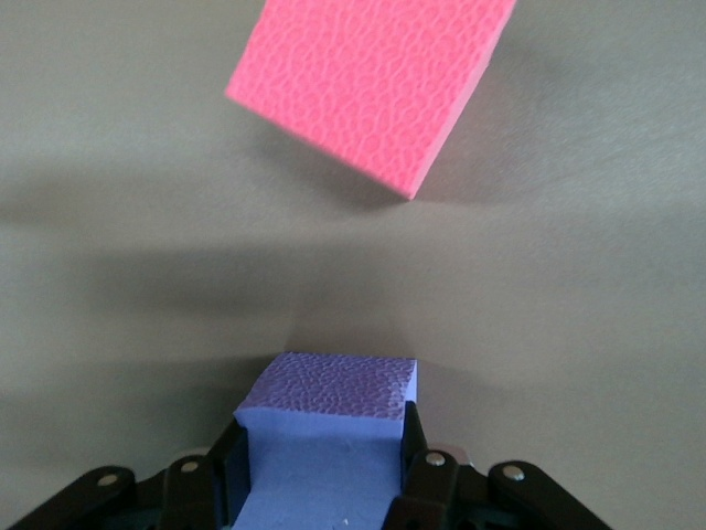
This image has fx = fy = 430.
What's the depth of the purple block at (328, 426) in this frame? Roughly 12.9 centimetres.
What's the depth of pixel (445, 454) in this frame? Roughly 11.6 centimetres.
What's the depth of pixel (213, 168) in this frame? Roughly 18.9 centimetres.
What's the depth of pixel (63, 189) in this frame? Roughly 20.3 centimetres.
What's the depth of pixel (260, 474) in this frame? Roughly 13.4 centimetres.
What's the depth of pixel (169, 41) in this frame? Roughly 18.6 centimetres.
